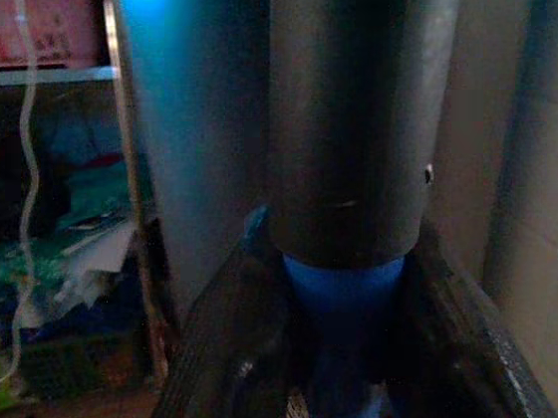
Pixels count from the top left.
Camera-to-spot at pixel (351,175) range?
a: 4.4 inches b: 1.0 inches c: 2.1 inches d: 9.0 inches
c
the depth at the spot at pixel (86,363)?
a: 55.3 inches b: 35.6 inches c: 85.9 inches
b
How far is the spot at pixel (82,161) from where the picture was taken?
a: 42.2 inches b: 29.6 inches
a
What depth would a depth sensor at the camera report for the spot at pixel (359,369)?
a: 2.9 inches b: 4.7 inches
a
